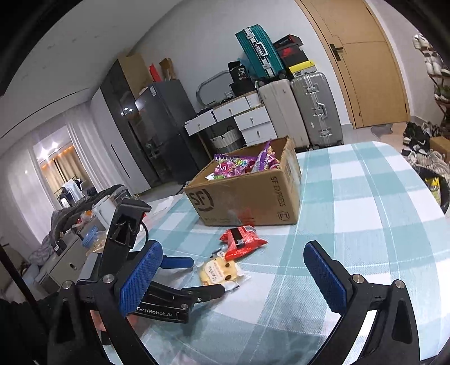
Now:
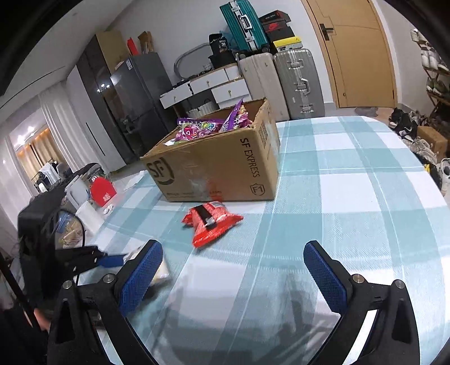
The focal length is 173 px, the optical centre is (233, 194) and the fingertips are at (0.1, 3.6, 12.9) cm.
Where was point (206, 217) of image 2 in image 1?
[238, 238]
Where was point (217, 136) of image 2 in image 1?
[252, 175]
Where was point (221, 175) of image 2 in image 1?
[253, 204]
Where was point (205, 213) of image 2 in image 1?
[237, 235]
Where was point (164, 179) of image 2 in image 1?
[204, 207]
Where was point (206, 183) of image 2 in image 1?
[241, 211]
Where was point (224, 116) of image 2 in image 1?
[254, 153]
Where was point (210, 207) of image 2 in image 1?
[243, 230]
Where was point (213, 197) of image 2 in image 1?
[247, 222]
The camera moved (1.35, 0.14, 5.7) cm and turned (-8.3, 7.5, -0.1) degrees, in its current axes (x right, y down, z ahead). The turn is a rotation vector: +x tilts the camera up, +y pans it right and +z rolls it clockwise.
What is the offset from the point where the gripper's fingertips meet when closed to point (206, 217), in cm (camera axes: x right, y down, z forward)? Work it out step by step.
In image 1: (238, 238)
Lens distortion: small
With the camera's turn undone = (238, 238) rotated by (8.3, -7.5, 0.1) degrees = (215, 212)
Parallax in x = 215 - 206 = 9 px, too small to triangulate
Depth ~ 20.4 cm
Right of the camera = (x - centre x) * depth / focal length = (206 - 233) * 20.4 / 173 = -3.2 cm
Down from the camera = (y - centre y) * depth / focal length = (217 - 194) * 20.4 / 173 = 2.7 cm
Offset = (right, down, depth) - fingertips = (-3.2, 2.7, 20.4) - (0.1, 3.6, 12.9) = (-3.3, -0.9, 7.5) cm
Between the fingers? no
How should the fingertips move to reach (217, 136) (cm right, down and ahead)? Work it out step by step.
In image 1: (252, 175)
Lens distortion: too large to triangulate
Depth ~ 18.5 cm
Right of the camera ~ -1.7 cm
Down from the camera ~ -6.4 cm
Offset = (right, down, depth) - fingertips = (-1.7, -6.4, 18.5) - (0.1, 3.6, 12.9) = (-1.8, -10.0, 5.6) cm
Between the fingers? no
